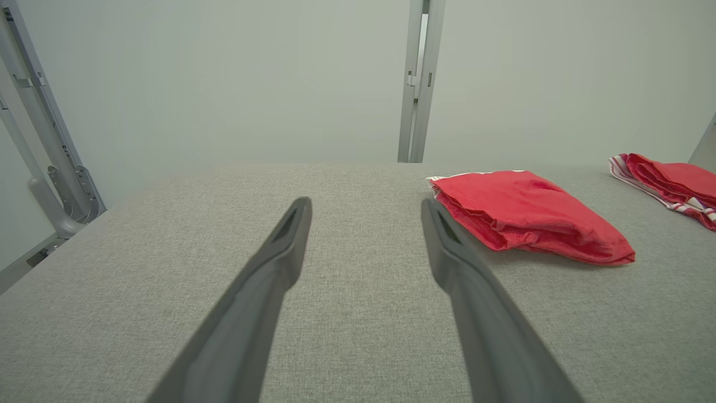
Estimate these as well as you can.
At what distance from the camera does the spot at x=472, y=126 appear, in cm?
About 79.3 cm.
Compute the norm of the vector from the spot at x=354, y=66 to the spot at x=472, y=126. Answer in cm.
About 37.7 cm.
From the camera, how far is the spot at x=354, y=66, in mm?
About 718 mm.
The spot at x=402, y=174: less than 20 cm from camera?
No.
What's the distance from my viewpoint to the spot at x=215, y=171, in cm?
Close to 47.8 cm.
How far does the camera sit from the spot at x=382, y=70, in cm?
Maybe 72.3 cm.
